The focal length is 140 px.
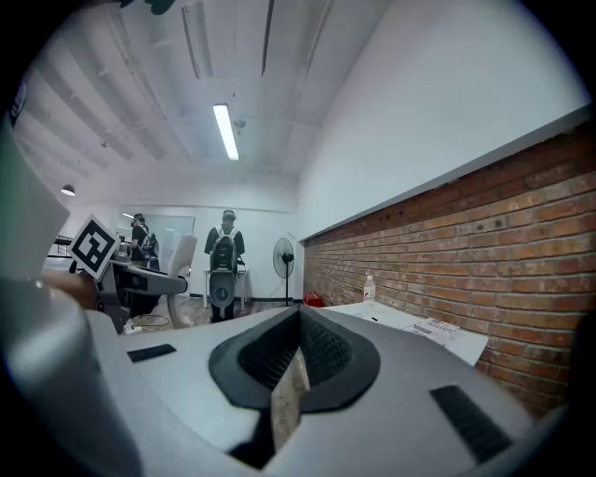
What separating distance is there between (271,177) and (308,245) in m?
1.993

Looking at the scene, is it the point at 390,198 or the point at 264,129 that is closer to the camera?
the point at 390,198

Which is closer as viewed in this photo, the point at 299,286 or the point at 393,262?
the point at 393,262

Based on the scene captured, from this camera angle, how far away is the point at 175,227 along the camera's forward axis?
282.2cm

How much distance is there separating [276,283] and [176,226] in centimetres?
284.3

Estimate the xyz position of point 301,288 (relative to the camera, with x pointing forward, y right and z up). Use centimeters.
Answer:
(316.6, 4.3, -117.1)

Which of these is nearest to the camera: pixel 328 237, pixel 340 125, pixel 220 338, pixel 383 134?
pixel 220 338

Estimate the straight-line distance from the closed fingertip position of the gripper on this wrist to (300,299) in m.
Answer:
3.326

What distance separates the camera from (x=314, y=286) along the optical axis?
2.370 metres

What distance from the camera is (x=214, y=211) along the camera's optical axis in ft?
10.047

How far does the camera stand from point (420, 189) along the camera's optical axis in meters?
0.563

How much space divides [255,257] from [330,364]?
3.249 meters

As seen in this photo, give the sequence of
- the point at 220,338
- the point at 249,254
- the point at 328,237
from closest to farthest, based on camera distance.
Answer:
the point at 220,338, the point at 328,237, the point at 249,254

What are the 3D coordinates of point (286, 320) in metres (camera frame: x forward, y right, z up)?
(0.093, -0.009, -0.059)

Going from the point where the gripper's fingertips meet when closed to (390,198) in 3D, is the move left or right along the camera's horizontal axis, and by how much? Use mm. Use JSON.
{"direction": "right", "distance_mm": 538}

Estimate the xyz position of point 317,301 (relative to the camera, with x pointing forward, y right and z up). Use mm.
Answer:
(1758, 233, -837)

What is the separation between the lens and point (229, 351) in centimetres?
5.1

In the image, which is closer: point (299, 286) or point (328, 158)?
point (328, 158)

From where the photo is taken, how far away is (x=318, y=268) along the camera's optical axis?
7.409 ft

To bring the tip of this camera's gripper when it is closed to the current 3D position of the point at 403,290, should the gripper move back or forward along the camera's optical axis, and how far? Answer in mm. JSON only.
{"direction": "forward", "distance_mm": 611}

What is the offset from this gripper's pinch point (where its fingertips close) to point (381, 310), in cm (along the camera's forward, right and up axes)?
(65.8, 52.7, -41.0)

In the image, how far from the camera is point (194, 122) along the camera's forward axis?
1.772 metres

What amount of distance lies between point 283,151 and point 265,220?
1.580m

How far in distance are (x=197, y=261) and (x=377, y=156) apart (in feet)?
12.214

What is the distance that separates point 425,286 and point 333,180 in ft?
4.308

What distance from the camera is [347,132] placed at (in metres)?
1.162

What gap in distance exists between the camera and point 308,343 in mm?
91
